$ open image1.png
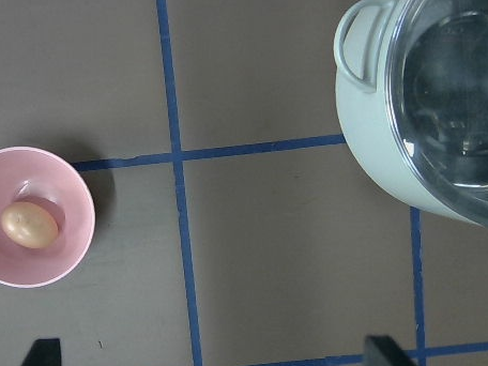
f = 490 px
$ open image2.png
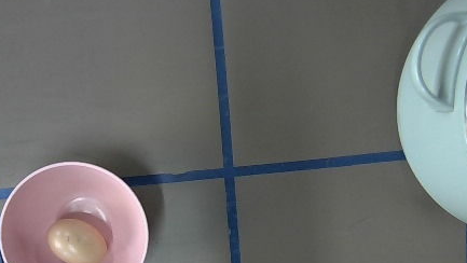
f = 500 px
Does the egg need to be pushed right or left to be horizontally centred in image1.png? right
